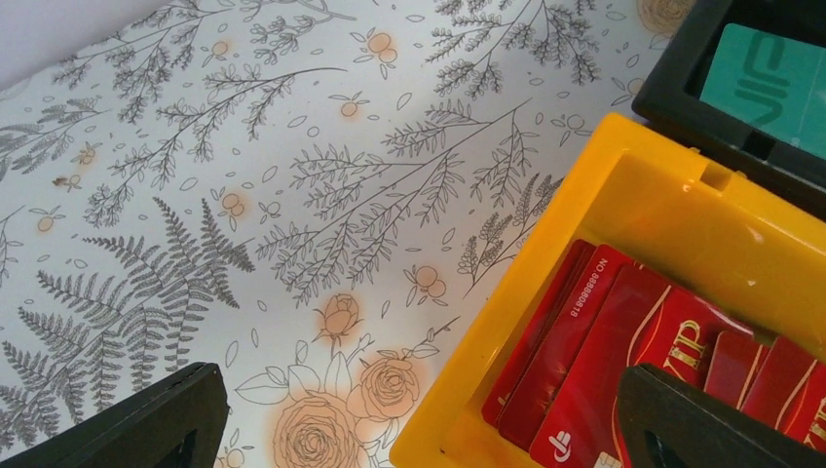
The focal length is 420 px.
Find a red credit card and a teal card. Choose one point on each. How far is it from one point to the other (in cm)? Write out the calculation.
Red credit card: pixel (578, 257), depth: about 18.0 cm
Teal card: pixel (764, 87), depth: about 18.3 cm
Offset across the image: about 11.2 cm
Depth offset = 18.3 - 18.0 = 0.3 cm
Straight-line distance = sqrt(offset across the image^2 + depth offset^2) = sqrt(11.2^2 + 0.3^2) = 11.2 cm
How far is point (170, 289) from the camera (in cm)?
21.1
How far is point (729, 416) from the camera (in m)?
0.065
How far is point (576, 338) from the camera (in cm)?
16.8
